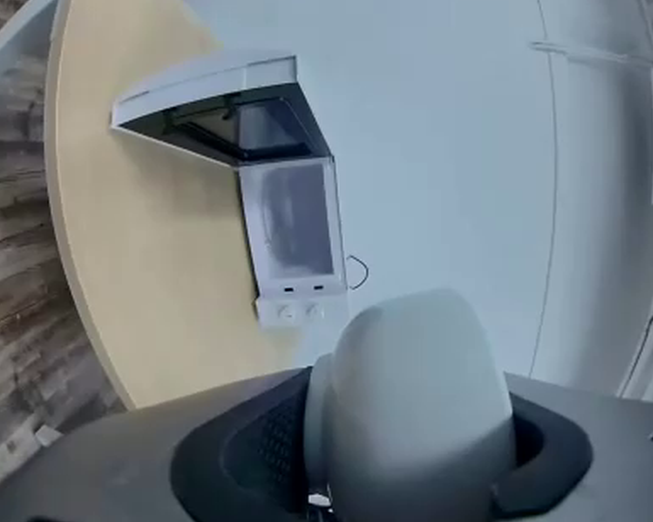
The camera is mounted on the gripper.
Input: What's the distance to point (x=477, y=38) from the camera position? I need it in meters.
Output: 0.789
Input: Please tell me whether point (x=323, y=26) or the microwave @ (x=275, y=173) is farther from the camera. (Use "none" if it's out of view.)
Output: point (x=323, y=26)
